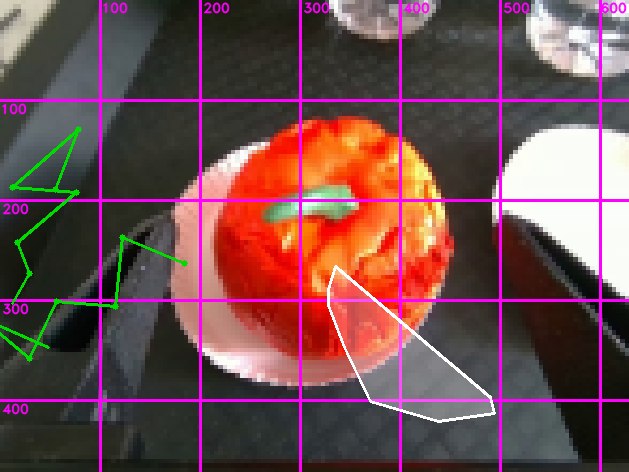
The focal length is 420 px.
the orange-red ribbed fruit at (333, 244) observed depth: 113 mm
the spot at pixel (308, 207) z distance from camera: 113 mm
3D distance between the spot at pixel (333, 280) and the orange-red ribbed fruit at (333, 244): 10 mm
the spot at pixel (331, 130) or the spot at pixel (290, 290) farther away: the spot at pixel (331, 130)
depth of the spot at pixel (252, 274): 119 mm
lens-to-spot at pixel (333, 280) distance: 111 mm
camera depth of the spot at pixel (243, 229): 120 mm
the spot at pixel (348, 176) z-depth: 123 mm
